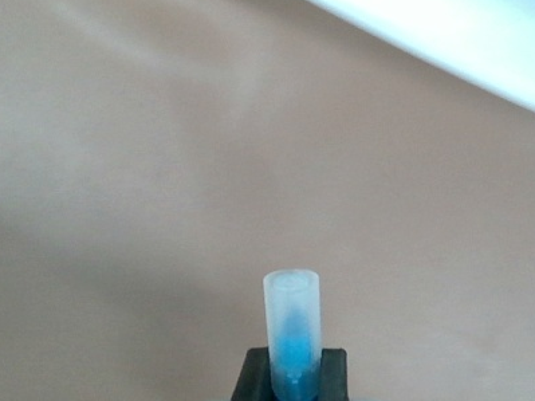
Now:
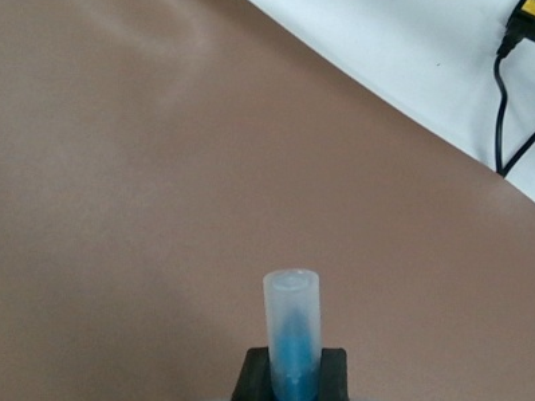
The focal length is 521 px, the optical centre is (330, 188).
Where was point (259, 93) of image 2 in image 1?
[340, 101]
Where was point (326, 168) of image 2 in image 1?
[438, 173]
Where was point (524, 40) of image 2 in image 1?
out of view
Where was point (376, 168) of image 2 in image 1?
[488, 161]
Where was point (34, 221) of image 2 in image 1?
[153, 307]
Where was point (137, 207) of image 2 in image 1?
[256, 263]
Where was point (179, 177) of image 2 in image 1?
[288, 220]
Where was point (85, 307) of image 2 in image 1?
hidden
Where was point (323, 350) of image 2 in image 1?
on the gripper
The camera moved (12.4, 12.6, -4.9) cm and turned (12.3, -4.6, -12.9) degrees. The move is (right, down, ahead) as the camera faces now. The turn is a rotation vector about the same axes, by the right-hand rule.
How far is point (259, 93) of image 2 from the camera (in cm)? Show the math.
Same point in image 1: (340, 101)
Lens distortion: small
Without the rotation = (340, 101) rotated by (-12.3, 4.6, 12.9) degrees = (388, 222)
Disparity in x = 388 - 259 = 129 px
Pixels from centre = 388 - 330 = 58 px
Depth = (focal length * move right - pixels from centre * move ahead) / disparity = (521 * 12.4 - 58 * (-4.9)) / 129 = (6460.4 - (-284.2)) / 129 = 6744.6 / 129 = 52.3 cm
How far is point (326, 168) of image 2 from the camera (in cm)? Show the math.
Same point in image 1: (438, 173)
Lens distortion: small
Without the rotation = (438, 173) rotated by (-12.3, 4.6, 12.9) degrees = (473, 317)
Disparity in y = 317 - 168 = 149 px
Pixels from centre = 317 - 188 = 129 px
Depth = (focal length * move down - pixels from centre * move ahead) / disparity = (521 * 12.6 - 129 * (-4.9)) / 149 = (6564.6 - (-632.1)) / 149 = 7196.7 / 149 = 48.3 cm
